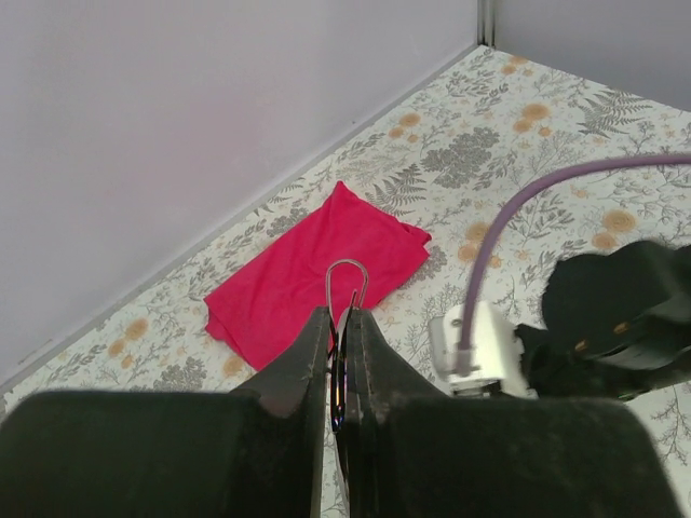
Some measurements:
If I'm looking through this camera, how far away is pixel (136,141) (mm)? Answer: It's about 608 mm away.
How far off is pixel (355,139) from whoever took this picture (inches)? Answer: Roughly 32 in.
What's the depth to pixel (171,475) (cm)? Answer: 3 cm or so.
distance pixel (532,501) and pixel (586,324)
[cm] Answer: The distance is about 21 cm.
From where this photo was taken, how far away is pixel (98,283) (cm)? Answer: About 70 cm from the camera.
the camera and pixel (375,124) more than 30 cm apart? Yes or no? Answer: yes
